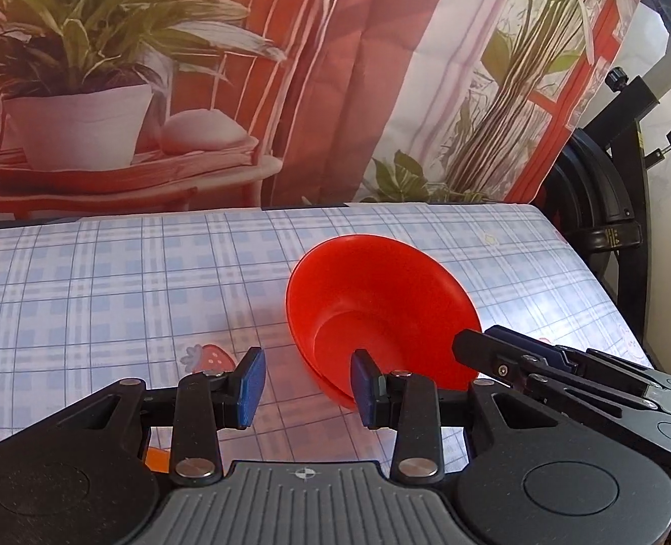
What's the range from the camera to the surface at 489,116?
0.463 m
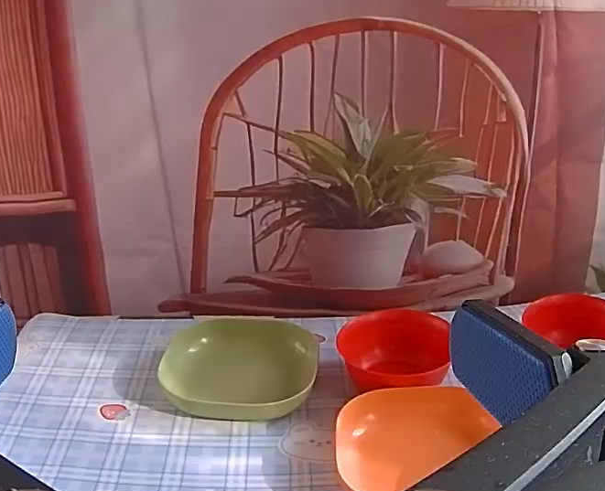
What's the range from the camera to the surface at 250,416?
0.609 m
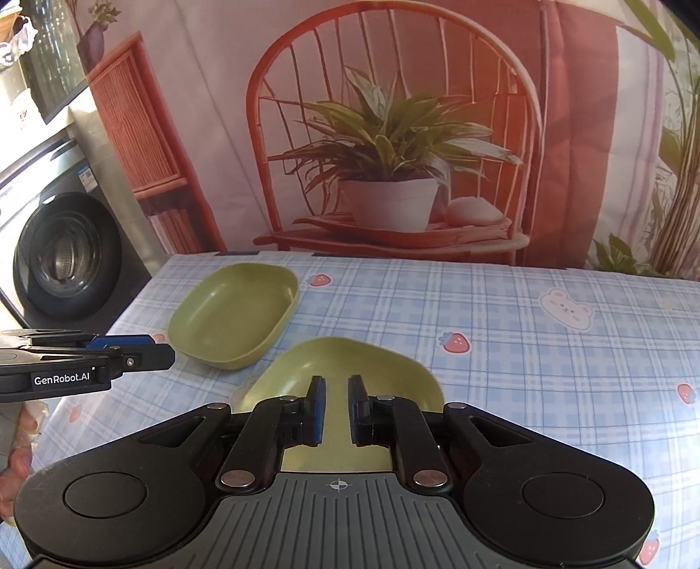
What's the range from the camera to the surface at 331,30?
0.299 m
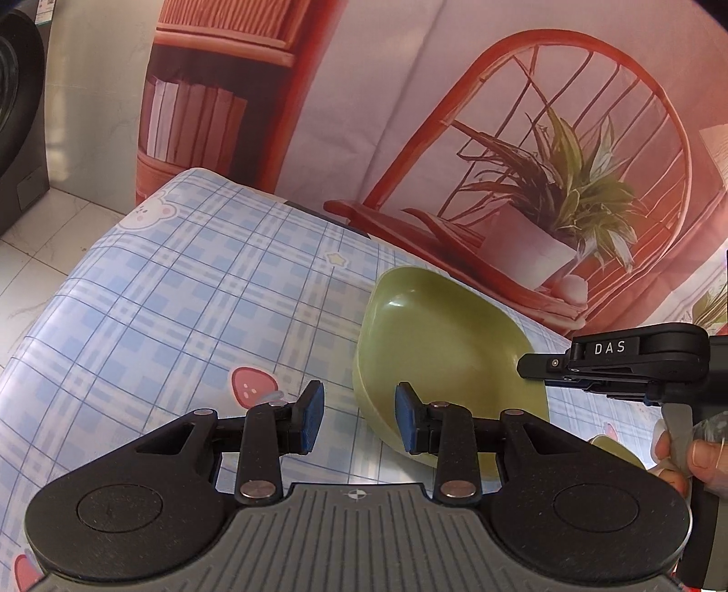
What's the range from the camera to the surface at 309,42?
0.257 m
